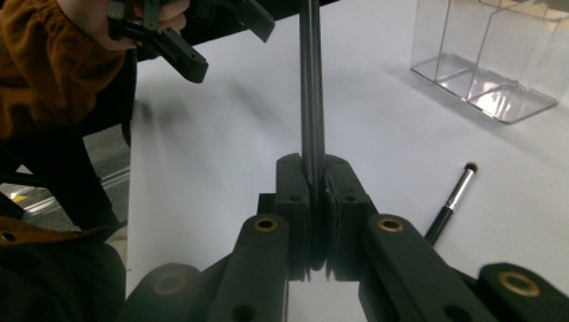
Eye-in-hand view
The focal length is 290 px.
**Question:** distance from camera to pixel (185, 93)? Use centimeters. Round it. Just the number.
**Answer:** 39

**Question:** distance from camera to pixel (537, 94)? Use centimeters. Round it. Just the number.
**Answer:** 23

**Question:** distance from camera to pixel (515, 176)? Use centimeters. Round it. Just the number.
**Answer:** 21

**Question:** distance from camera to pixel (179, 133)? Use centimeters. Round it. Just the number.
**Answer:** 32

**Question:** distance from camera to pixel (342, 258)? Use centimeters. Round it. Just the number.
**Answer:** 8

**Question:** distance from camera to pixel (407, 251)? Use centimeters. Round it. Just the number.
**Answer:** 6

